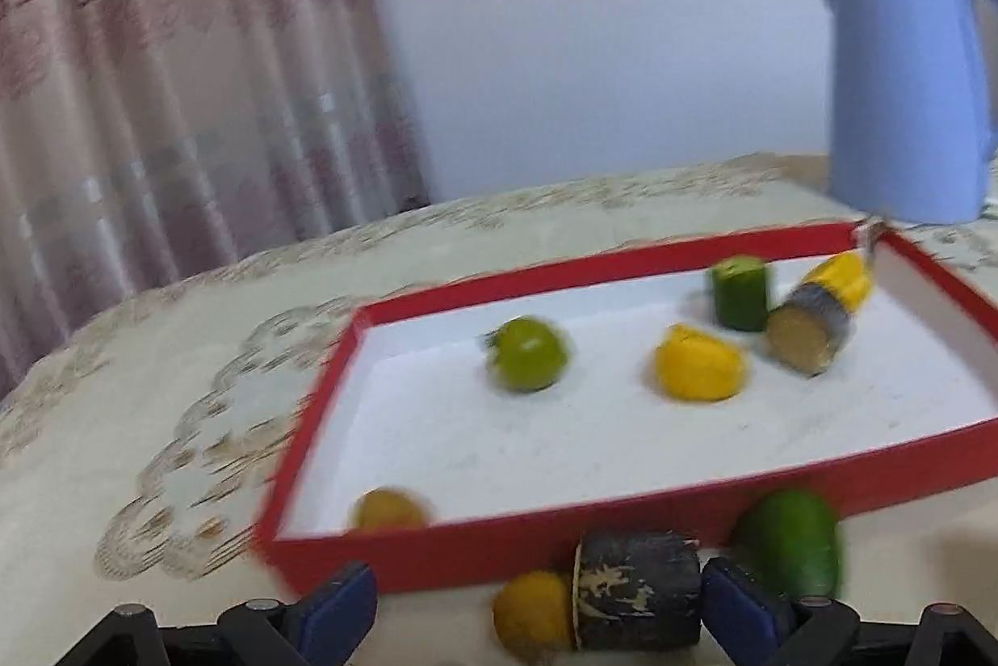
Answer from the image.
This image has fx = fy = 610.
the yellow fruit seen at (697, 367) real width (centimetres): 4.1
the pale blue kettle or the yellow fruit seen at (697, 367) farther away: pale blue kettle
